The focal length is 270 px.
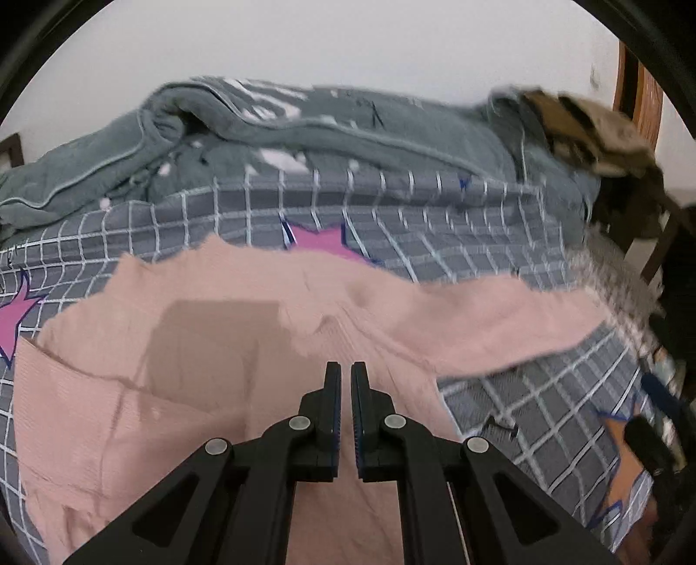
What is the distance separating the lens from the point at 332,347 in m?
0.202

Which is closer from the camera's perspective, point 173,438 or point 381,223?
point 173,438

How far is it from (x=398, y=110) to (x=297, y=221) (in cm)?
30.4

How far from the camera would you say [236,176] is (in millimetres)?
291

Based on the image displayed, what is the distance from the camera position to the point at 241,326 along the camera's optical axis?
0.203 metres

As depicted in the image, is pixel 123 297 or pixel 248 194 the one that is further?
pixel 248 194

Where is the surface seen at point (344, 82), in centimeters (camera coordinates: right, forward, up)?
(0.2, 51.7, 56.7)

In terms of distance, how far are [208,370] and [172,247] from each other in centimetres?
19.2

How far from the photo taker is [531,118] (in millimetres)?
331

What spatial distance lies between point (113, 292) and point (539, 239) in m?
0.629

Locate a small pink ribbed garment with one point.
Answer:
[209,348]

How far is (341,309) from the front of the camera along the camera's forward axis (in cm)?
23.3

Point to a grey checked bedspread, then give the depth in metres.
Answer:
[435, 217], 0.381 metres

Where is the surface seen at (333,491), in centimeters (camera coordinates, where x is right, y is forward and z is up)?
(-0.6, 12.4, -10.6)

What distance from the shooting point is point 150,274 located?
0.224m

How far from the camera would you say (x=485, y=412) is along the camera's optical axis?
0.170 m

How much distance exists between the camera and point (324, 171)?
0.317 meters

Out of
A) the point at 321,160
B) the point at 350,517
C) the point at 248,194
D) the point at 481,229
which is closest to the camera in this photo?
the point at 350,517

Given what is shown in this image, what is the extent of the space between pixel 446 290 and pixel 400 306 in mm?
48
